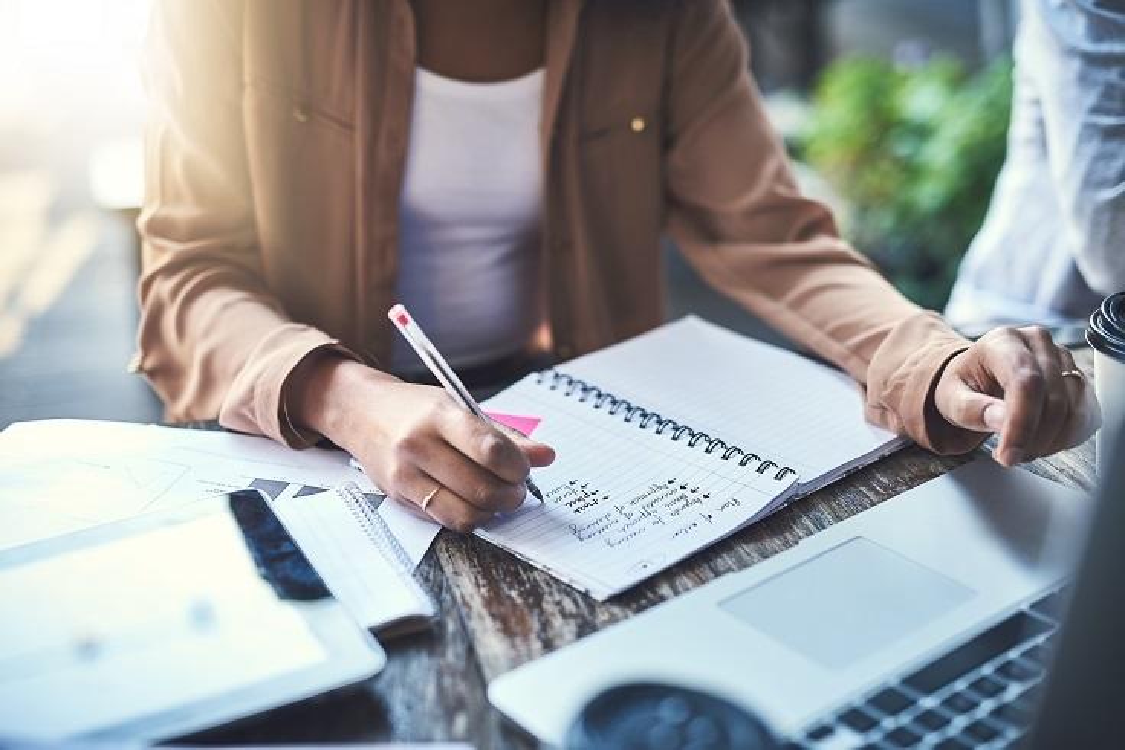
* **farther one between the notebook spiral binding at (658, 422) and the spot at (1008, 576):** the notebook spiral binding at (658, 422)
* **the white pencil at (442, 370)-the white tank top at (471, 219) closer to camera:** the white pencil
* **estimated depth of the laptop trackpad at (846, 602):** 814 millimetres
